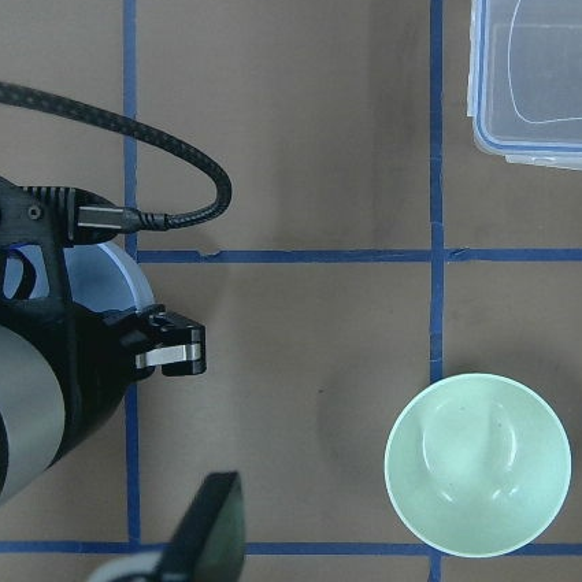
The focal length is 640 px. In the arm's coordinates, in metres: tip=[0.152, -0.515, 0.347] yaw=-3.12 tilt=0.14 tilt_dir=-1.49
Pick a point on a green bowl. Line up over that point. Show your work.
Green bowl: pixel (478, 451)
Where the gripper would land: (406, 338)
Offset right in the image ≈ 0.055 m
Offset up in the image ≈ -0.089 m
Image right, in the arm's axes = (cos(yaw), sin(yaw)) = (cos(-3.12), sin(-3.12)) = (-1.000, -0.022)
Image up, in the arm's axes = (-sin(yaw), cos(yaw)) = (0.022, -1.000)
Move = offset right × image right + offset up × image up = 0.055 × (-1.000, -0.022) + (-0.089) × (0.022, -1.000) = (-0.057, 0.088) m
New position = tip + move = (0.152, -0.515) + (-0.057, 0.088) = (0.095, -0.427) m
Length of the move = √((-0.057)² + 0.088²) = 0.105 m
Lined up before moving (within 0.02 m)? 0.105 ≥ 0.02, so no
